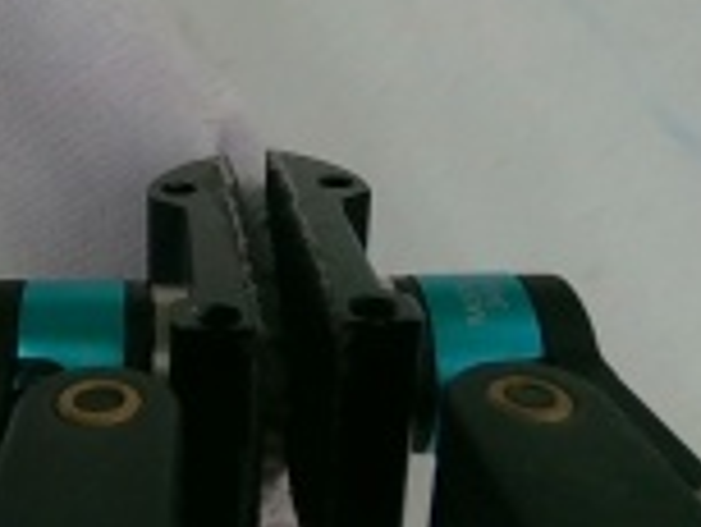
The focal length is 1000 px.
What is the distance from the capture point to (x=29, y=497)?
60 mm

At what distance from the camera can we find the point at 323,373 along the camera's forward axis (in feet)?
0.284

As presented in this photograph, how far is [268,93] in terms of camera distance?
0.484 feet

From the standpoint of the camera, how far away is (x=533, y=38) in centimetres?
16.4

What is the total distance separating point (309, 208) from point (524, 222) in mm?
68

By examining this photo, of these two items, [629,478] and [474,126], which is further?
[474,126]

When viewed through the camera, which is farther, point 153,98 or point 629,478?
point 153,98

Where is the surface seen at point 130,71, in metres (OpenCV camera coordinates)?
(-0.032, -0.028, 0.140)

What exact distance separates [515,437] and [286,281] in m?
0.035

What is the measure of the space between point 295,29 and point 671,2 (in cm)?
6.4

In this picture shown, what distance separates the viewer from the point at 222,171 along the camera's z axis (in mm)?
124

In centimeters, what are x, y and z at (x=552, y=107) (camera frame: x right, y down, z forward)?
(3.0, -2.5, 16.4)

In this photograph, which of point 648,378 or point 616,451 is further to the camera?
point 648,378

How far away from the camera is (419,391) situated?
0.285 feet

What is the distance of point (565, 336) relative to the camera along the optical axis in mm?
90

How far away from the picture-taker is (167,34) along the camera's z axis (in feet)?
0.468

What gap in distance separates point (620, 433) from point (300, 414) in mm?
31

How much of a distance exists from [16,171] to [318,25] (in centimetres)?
5.1

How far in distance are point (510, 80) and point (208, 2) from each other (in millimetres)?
49

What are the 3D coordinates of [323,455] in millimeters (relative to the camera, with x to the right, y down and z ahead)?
(-3, 16, 88)

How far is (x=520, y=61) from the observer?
0.534ft
